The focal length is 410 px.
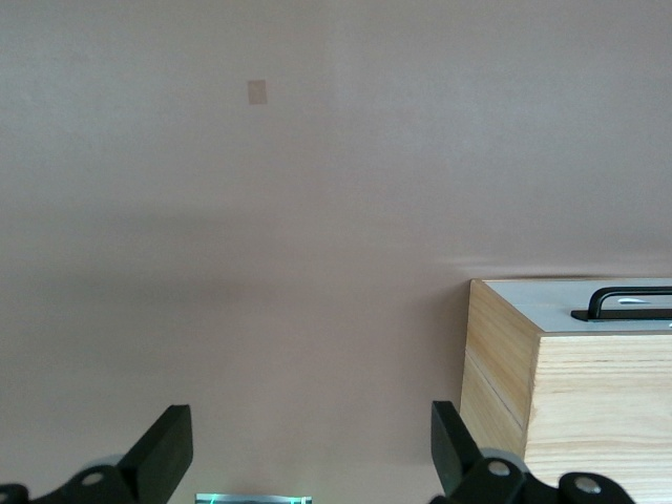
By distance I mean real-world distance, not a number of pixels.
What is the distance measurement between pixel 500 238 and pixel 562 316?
0.165 m

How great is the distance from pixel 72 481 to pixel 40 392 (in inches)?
26.18

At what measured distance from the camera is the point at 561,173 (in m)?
0.567

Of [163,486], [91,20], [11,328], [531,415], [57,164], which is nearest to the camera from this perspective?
[163,486]

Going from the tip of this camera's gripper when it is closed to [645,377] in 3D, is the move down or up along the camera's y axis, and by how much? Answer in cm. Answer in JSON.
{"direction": "down", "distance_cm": 6.1}

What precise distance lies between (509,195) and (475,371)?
25.3 cm

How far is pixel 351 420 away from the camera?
0.648m

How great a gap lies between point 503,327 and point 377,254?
0.638 ft

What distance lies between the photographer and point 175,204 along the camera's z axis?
0.561 meters

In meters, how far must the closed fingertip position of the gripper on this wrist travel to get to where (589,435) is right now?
0.396

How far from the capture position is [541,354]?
400 mm

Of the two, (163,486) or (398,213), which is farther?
(398,213)

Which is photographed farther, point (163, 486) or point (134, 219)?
point (134, 219)

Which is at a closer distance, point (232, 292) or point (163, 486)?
point (163, 486)

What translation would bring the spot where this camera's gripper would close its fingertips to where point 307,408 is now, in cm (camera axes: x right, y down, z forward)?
(-4.1, 17.9, 47.8)

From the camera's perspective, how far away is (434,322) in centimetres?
61.4

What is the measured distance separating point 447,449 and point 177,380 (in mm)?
588

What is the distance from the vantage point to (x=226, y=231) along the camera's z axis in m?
0.572

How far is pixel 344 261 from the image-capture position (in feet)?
1.929

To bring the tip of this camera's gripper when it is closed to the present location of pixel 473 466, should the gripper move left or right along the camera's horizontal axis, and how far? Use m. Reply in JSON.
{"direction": "right", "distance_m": 0.047}

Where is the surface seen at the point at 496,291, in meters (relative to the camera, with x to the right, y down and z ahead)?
(0.208, 0.046, 0.538)

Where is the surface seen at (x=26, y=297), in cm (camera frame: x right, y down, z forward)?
(-45.3, 6.0, 58.5)

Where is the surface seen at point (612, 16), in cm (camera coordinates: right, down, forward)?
(35.4, -31.1, 52.3)

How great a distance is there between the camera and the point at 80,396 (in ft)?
2.047

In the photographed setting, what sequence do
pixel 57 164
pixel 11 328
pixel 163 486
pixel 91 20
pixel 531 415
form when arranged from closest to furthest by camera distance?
pixel 163 486, pixel 531 415, pixel 91 20, pixel 57 164, pixel 11 328

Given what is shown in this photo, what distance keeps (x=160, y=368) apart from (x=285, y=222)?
0.978ft

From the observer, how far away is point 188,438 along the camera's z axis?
14.8 centimetres
